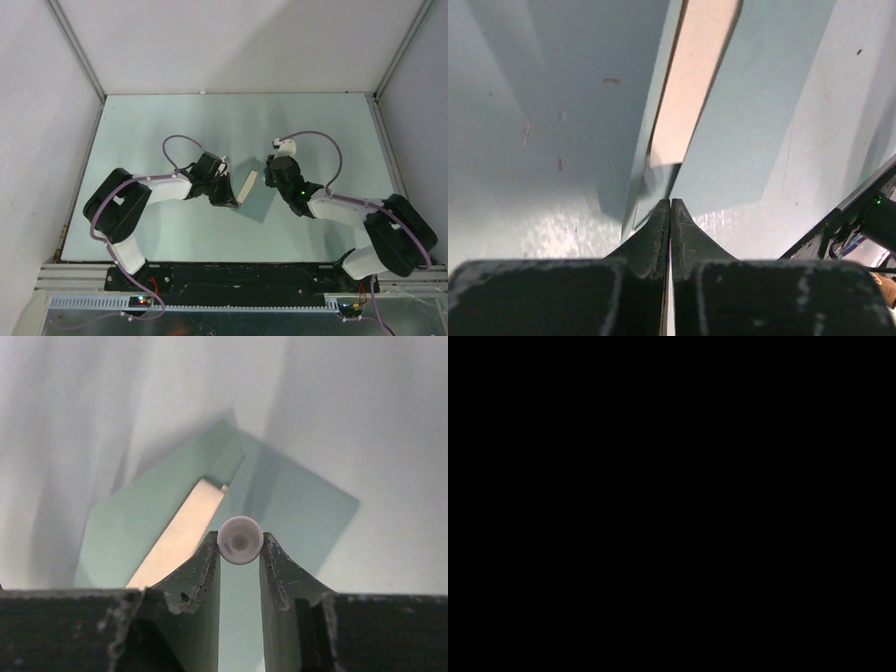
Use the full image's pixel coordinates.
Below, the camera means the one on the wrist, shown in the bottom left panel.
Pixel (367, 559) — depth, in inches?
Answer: Around 7.9 inches.
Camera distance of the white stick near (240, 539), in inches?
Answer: Its depth is about 5.0 inches.
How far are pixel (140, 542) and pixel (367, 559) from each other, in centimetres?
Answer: I get 16.7 centimetres.
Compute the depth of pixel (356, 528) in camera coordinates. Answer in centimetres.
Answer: 20.6 centimetres.
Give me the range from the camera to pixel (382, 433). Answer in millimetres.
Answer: Around 215 millimetres.
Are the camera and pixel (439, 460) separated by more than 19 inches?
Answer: nope
